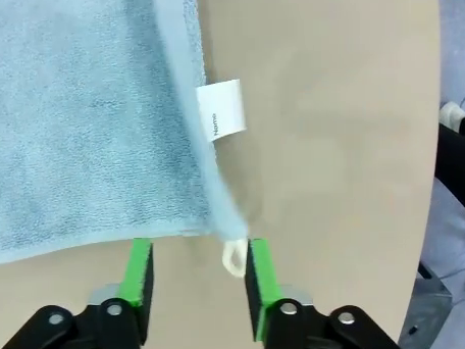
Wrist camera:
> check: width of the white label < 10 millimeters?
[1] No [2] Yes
1
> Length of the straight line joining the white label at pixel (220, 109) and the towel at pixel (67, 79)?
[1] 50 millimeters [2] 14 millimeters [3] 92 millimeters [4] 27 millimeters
3
